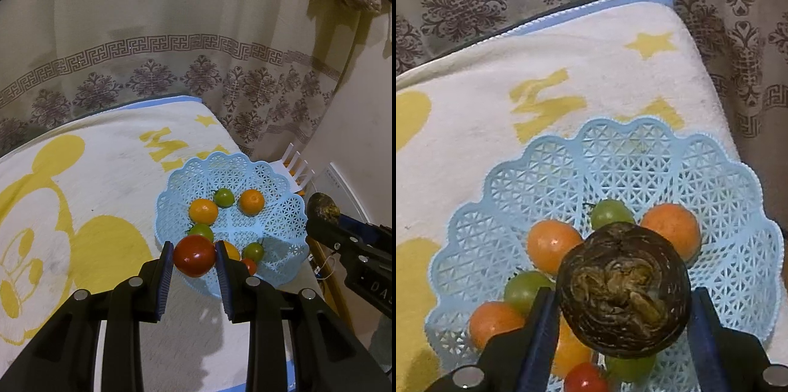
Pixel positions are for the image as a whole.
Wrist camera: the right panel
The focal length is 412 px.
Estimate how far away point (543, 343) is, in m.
0.097
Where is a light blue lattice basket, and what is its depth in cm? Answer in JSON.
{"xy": [731, 226], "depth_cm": 24.0}
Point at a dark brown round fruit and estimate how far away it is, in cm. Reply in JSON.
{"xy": [622, 298], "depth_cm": 10.6}
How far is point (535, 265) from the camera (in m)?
0.273
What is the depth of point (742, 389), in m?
0.075
